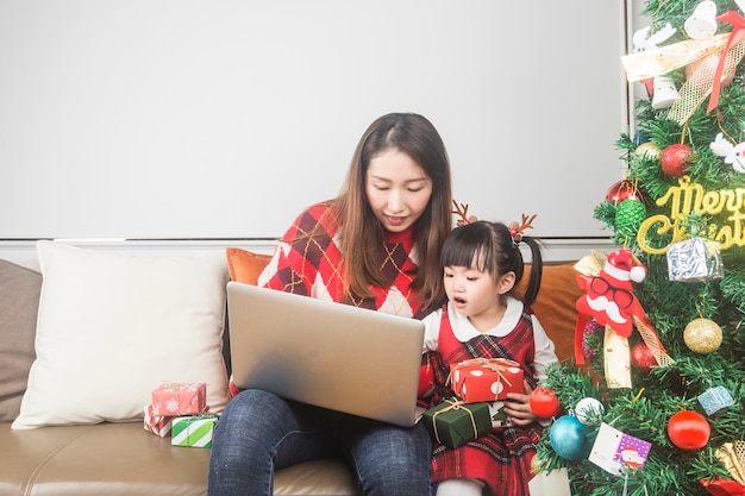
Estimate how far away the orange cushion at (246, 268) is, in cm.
177.4
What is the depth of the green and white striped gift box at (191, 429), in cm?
144.9
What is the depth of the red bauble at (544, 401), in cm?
121.2
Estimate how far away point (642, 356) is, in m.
1.095
